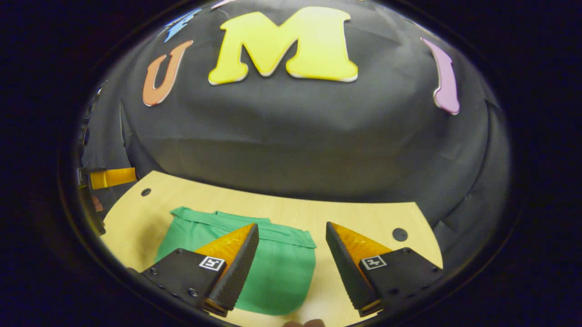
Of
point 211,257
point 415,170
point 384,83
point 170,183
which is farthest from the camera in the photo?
point 170,183

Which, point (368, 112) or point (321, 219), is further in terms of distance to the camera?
point (321, 219)

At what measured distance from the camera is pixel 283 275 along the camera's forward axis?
0.191m

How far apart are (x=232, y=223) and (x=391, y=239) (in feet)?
1.269

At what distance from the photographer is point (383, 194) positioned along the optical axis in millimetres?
385

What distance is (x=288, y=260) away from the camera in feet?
0.734

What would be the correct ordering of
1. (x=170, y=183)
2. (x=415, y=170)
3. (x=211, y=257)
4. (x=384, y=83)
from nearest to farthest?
(x=211, y=257), (x=384, y=83), (x=415, y=170), (x=170, y=183)

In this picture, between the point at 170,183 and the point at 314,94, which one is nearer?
the point at 314,94

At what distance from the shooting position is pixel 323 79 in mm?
248

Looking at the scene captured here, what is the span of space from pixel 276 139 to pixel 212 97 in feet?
0.706

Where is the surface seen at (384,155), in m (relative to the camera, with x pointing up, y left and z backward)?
(0.035, -0.234, -0.315)

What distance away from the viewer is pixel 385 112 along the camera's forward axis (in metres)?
0.256

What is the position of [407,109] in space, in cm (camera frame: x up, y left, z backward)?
(15.7, -27.4, -23.9)

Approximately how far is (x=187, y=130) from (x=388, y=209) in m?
0.663

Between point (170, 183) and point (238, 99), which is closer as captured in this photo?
point (238, 99)

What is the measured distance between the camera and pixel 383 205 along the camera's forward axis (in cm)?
37.2

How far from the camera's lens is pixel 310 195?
0.417 m

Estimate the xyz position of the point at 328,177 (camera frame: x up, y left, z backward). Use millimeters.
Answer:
(-30, -96, -374)

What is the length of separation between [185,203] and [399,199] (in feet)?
2.253

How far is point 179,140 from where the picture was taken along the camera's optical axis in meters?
0.361

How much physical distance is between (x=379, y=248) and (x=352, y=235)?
31mm

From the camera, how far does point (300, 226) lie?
31.1cm

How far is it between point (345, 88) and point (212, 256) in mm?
357
